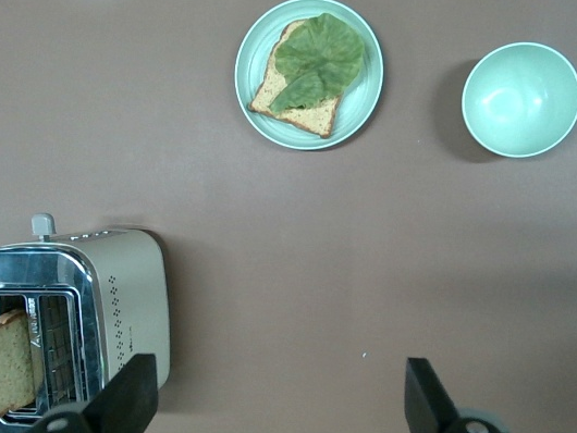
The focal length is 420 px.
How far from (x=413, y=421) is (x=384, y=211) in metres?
0.457

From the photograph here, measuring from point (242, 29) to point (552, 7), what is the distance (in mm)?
407

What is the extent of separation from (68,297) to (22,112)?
0.353m

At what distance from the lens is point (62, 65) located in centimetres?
64.5

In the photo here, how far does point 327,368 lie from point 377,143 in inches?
12.99

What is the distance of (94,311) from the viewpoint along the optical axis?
0.471m

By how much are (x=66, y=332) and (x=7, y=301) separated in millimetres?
73

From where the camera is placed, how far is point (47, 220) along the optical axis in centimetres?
52.7

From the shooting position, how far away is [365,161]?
57.8cm

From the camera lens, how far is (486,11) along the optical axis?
21.05 inches

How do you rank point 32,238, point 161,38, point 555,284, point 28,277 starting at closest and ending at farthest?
point 28,277 → point 555,284 → point 161,38 → point 32,238

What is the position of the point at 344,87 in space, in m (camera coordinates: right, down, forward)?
(0.074, -0.169, 0.552)

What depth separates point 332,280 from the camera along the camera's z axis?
0.597 m

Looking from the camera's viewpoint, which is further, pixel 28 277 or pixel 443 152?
pixel 443 152

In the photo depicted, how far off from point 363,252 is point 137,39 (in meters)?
0.447

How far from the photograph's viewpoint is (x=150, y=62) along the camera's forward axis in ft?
2.036

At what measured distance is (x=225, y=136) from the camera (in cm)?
61.0

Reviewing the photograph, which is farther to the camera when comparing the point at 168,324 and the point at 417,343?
the point at 168,324

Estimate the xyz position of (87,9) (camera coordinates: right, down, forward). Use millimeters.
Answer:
(-294, -304, 631)

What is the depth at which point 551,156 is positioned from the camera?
0.534m

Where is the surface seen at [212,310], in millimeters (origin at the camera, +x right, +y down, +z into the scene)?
(-112, 141, 633)

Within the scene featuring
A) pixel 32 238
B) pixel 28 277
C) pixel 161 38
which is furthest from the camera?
pixel 32 238
